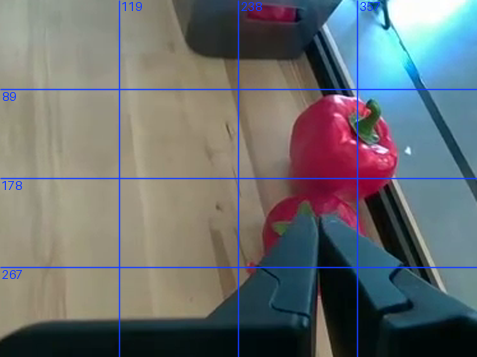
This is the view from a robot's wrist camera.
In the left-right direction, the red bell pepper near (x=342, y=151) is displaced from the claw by 27 millimeters to the right.
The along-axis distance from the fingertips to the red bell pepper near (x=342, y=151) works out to 168 millimeters.
